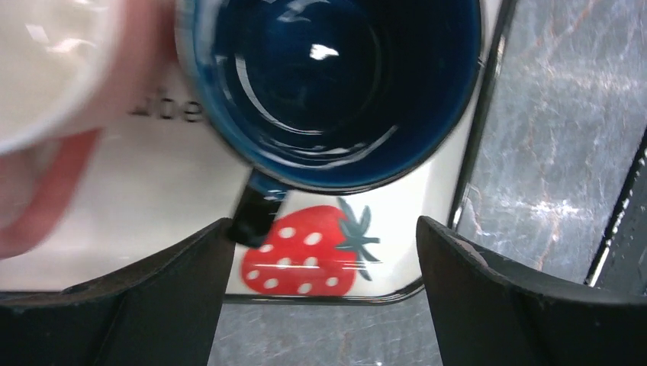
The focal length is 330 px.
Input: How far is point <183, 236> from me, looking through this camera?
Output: Roughly 0.187 m.
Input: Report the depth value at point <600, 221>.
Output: Its depth is about 0.247 m.
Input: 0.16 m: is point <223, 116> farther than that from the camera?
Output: No.
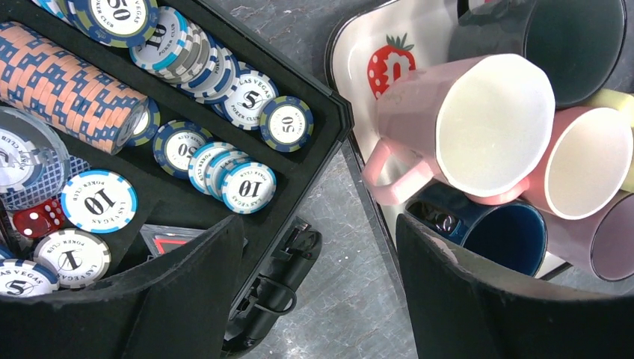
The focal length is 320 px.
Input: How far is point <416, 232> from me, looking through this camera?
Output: Roughly 0.117 m.
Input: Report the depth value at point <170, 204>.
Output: Its depth is about 0.211 m.
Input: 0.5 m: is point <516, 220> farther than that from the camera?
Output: No.
